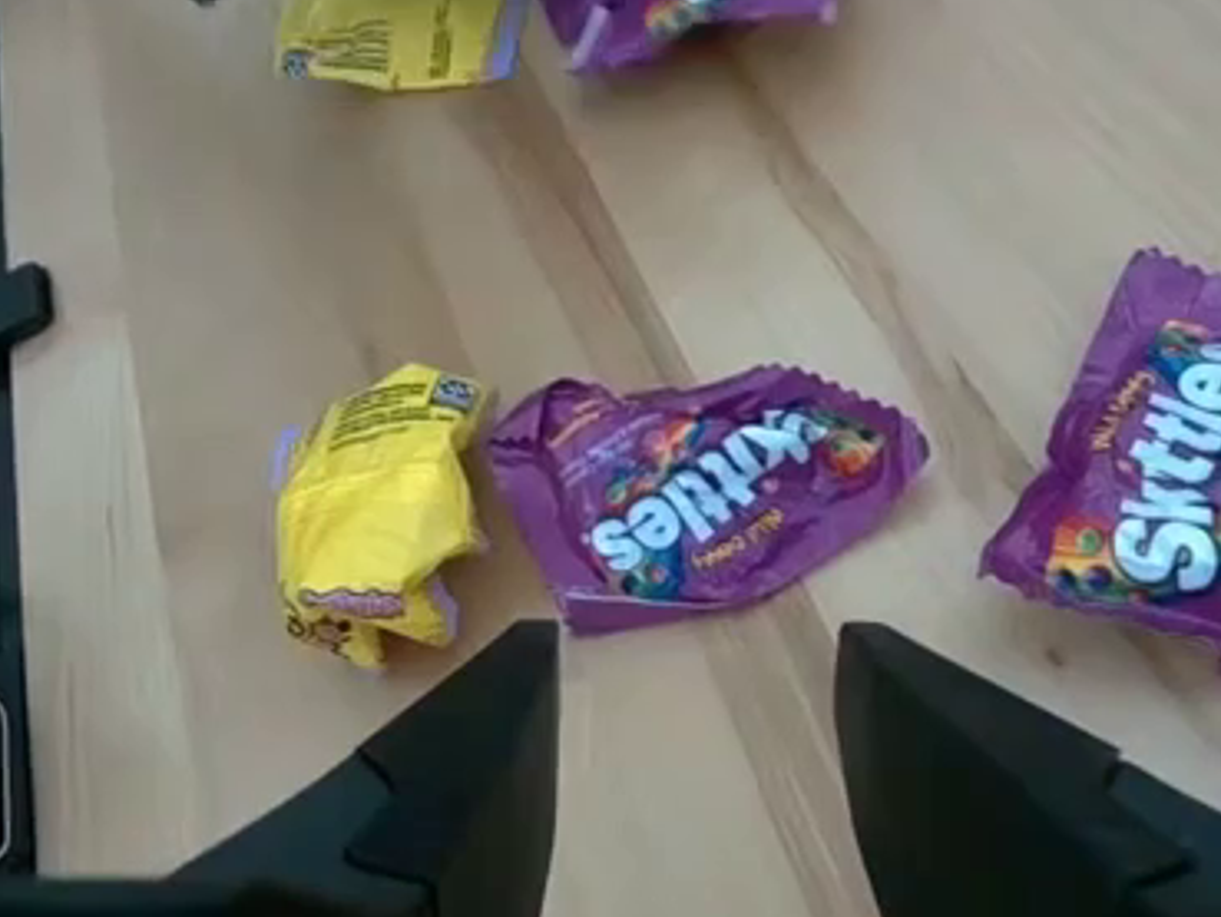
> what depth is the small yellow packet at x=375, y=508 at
around 21.4 centimeters
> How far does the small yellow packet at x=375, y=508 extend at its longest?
around 6.3 centimeters
